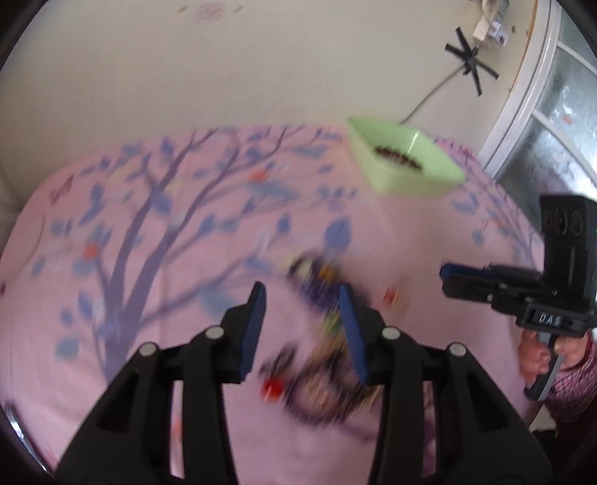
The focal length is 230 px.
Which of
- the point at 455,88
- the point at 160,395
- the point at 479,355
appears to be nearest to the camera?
the point at 160,395

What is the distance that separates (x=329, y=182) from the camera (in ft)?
0.975

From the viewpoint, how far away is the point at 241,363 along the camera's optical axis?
2.63 inches

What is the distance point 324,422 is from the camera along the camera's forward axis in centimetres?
12.8

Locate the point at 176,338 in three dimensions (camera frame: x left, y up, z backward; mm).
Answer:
(98, -80, -150)

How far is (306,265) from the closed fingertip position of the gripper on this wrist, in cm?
8.2

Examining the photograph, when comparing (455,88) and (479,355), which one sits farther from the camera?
(455,88)

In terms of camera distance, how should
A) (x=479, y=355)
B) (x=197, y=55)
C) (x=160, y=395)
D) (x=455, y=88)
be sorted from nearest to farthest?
(x=160, y=395)
(x=479, y=355)
(x=197, y=55)
(x=455, y=88)

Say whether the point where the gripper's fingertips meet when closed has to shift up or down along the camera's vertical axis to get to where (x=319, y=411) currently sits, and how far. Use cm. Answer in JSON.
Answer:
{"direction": "down", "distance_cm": 9.2}

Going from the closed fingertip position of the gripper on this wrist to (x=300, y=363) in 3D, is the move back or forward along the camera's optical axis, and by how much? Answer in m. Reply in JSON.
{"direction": "forward", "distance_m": 0.025}

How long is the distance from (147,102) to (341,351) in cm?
41.3

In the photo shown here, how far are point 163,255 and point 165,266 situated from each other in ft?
0.043

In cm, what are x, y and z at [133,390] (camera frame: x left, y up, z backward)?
(5.3, -4.9, -4.6)

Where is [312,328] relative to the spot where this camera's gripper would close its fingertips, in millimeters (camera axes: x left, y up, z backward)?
(-9, -39, -45)

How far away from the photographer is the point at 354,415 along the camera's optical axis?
133 millimetres

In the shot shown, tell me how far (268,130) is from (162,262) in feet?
0.926

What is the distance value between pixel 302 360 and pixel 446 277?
0.127 m

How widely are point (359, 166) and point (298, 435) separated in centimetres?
33.8

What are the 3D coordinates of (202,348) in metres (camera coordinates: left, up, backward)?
(0.033, -0.037, -0.066)

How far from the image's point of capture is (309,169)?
0.310m

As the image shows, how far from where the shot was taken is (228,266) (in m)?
0.198

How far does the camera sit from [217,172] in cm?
28.1

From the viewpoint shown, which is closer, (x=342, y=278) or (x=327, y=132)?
(x=342, y=278)

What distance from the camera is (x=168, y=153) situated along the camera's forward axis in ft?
0.979

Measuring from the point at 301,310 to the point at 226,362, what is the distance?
4.83 inches

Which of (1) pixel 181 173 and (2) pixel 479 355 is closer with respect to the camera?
(2) pixel 479 355

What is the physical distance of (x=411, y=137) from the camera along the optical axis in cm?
37.7
